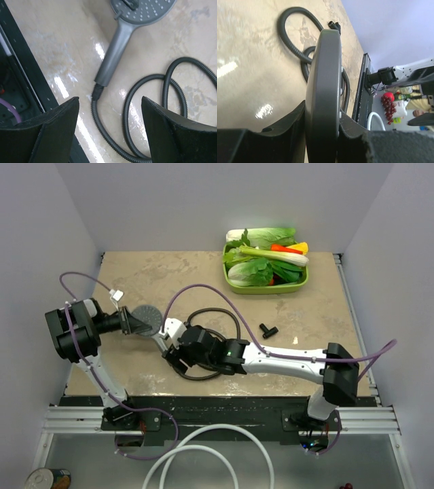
<question>how far is it the black hose at (128, 100) to the handle at (115, 55)
(in mm)</question>
<answer>Approx. 112 millimeters</answer>
<question>From this vantage point, how far off is the black hose at (128, 100)? (in mm)</question>
<answer>Approx. 303 millimeters</answer>
<question>Give an estimate of the distance between the spot at (137, 155) and the spot at (103, 119). (in mm)</question>
<answer>Approx. 107 millimeters</answer>
<question>The handle at (115, 55) or the spot at (166, 74): which one is nearer the camera?</question>
<answer>The handle at (115, 55)</answer>
<question>How far away from the viewer does the spot at (137, 155) sit? (in mm)</question>
<answer>Approx. 289 millimeters</answer>
